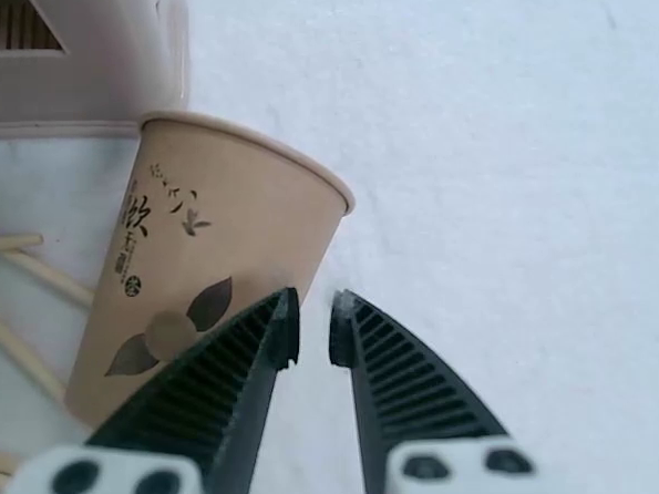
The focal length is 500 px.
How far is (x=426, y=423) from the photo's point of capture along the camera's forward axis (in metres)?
0.087

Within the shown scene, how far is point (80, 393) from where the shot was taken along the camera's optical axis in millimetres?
139

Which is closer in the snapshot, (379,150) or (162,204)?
(162,204)

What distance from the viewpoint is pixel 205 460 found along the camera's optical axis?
0.080m

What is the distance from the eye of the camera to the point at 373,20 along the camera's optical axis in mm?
221

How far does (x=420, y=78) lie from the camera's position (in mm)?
219

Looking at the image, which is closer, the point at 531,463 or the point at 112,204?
the point at 531,463

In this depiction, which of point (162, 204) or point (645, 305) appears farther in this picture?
point (645, 305)

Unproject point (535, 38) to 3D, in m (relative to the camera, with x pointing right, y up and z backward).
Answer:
(0.093, 0.094, -0.228)

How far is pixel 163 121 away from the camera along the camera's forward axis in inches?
5.50

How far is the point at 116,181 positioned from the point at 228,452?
0.474ft

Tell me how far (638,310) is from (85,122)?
0.235 m

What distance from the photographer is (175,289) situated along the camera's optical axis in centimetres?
13.2

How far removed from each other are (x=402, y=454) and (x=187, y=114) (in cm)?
10.0

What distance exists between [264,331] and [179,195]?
45 mm

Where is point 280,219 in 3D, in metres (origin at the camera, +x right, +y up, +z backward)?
(-0.014, 0.008, -0.139)

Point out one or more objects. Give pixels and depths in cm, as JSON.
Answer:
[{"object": "fallen cup", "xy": [205, 256], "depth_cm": 13.3}]

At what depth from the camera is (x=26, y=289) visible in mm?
188
